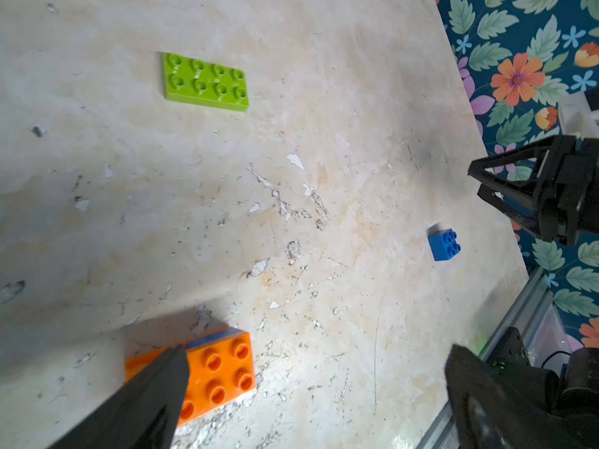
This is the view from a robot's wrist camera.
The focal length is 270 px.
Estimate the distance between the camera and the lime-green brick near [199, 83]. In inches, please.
8.4 in.
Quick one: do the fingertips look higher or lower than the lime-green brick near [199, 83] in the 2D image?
Lower.
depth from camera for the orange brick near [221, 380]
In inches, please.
6.1 in.
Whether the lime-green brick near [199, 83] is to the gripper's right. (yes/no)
No.
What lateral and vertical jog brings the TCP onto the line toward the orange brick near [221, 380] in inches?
Left 2.2 in; down 2.5 in.
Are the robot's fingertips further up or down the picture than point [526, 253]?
Down.
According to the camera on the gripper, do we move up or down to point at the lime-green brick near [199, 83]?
Up.
